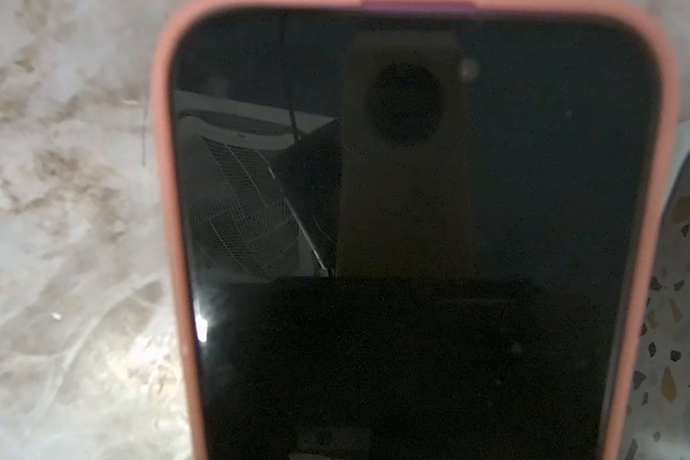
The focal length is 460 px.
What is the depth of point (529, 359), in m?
0.08
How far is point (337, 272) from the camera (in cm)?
7.6
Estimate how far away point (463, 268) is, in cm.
7.5
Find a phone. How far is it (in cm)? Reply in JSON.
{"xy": [415, 146], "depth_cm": 7.1}
